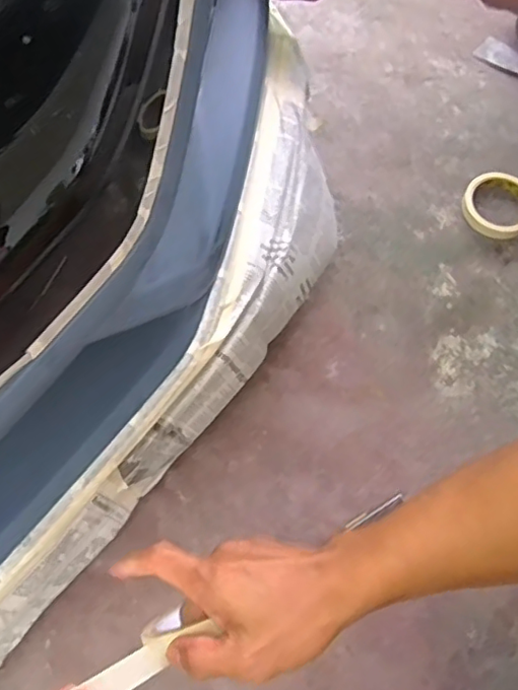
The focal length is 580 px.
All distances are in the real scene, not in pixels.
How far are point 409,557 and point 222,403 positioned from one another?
0.30m

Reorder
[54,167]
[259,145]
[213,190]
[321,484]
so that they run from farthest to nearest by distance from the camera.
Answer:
[321,484] → [259,145] → [213,190] → [54,167]

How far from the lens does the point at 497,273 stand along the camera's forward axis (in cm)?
77.3

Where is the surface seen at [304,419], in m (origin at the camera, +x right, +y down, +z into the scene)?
(0.055, 0.090, 0.705)

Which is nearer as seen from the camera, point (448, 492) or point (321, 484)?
point (448, 492)

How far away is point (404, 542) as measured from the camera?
0.37 m

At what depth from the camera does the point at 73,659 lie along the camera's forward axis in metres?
0.62

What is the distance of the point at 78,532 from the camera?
0.53 metres

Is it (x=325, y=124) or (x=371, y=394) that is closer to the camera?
(x=371, y=394)

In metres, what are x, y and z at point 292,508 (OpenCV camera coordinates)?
(0.038, 0.186, 0.667)

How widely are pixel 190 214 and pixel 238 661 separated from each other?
33.9 centimetres

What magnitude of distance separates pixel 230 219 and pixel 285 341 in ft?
0.73

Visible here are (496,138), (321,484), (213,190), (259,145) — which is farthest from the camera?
(496,138)

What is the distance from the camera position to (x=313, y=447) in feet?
2.27

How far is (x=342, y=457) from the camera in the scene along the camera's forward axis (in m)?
0.69

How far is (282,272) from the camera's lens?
611mm

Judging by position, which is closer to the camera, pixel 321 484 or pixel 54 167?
pixel 54 167

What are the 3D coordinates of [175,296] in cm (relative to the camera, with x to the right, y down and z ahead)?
(-6.8, -3.9, 47.1)

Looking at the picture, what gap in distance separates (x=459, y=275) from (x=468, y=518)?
1.564ft

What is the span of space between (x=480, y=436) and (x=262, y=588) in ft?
1.41

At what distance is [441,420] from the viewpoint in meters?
0.71

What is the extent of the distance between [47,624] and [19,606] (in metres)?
0.14

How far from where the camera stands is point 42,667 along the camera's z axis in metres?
0.62
